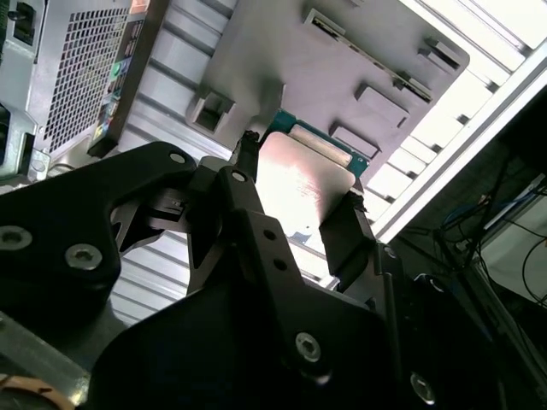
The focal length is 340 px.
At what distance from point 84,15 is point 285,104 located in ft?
0.646

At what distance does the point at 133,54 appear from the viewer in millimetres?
324

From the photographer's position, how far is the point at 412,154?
38.7cm

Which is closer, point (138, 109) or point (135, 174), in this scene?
point (135, 174)

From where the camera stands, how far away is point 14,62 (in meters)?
0.185

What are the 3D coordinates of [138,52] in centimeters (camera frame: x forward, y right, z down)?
(32.3, -12.9, -14.5)

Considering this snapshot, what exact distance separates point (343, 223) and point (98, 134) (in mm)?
302

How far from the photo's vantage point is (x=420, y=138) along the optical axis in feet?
1.230

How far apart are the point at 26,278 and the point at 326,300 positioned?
0.203ft

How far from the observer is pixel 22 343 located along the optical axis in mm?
55

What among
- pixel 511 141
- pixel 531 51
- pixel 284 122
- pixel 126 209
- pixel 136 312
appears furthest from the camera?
pixel 511 141

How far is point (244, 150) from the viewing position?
0.131 m

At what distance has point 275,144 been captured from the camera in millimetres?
134

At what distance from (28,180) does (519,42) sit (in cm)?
44.0

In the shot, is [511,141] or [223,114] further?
[511,141]

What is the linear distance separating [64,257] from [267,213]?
0.096m

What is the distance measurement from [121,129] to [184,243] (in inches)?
6.93

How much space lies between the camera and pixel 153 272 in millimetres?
502

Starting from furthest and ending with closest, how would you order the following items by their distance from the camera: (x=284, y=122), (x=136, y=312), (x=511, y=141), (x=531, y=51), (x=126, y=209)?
(x=511, y=141)
(x=136, y=312)
(x=531, y=51)
(x=284, y=122)
(x=126, y=209)

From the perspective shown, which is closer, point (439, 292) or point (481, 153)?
point (439, 292)

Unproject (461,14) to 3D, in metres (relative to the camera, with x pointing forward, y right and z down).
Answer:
(0.309, 0.175, -0.174)

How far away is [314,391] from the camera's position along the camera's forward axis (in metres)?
0.057

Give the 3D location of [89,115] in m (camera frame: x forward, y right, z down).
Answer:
(0.299, -0.163, -0.078)
